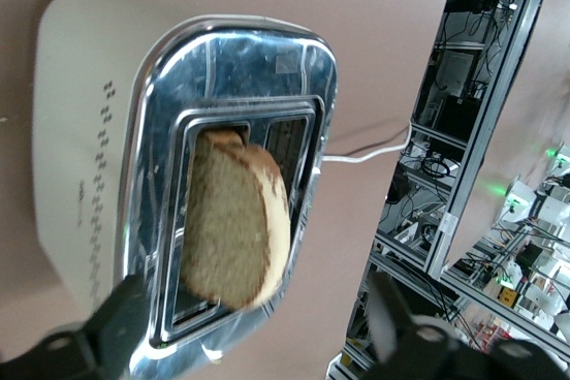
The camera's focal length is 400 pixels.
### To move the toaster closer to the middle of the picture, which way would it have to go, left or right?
Right

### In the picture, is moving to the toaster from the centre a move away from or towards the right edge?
Away from

